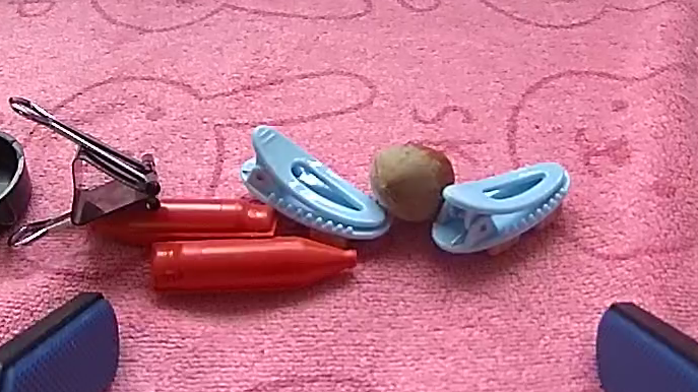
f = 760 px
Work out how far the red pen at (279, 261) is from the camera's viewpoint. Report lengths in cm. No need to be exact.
About 16 centimetres.
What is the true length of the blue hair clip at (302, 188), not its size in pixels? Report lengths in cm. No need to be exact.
Approximately 3 centimetres.
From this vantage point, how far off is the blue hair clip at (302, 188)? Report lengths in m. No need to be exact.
Looks like 0.18 metres.
